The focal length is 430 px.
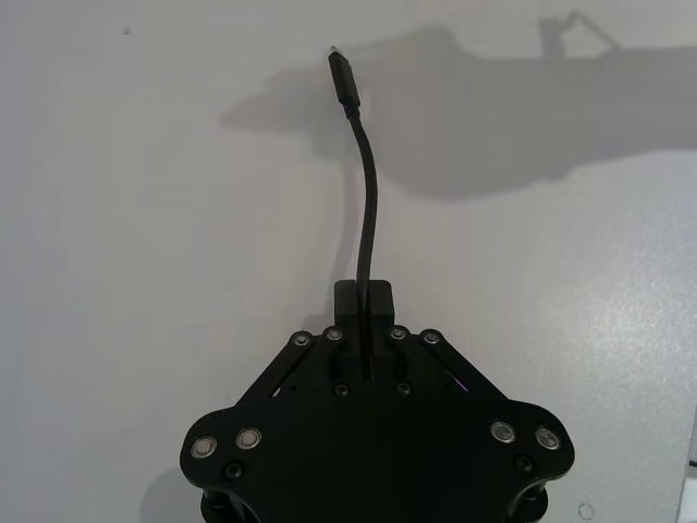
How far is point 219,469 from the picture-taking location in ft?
0.31

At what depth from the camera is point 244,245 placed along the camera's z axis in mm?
203

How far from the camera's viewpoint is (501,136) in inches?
7.99

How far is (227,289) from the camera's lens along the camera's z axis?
0.647ft

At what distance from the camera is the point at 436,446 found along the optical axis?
10.0cm

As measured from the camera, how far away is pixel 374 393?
11.3 centimetres

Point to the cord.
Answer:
(367, 208)

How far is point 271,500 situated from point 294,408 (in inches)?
0.92

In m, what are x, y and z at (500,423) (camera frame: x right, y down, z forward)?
(0.038, 0.039, 0.105)

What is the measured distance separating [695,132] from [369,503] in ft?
0.71

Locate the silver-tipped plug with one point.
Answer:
(342,76)

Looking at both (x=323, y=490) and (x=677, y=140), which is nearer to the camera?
(x=323, y=490)

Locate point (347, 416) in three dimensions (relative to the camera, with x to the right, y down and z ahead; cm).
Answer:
(0.0, 3.8, 10.7)

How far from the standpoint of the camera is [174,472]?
0.17m

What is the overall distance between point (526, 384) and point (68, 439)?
0.19 meters

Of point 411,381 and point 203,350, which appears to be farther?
point 203,350

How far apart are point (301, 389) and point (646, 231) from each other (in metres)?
0.16

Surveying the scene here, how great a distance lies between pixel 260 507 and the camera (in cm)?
8.9
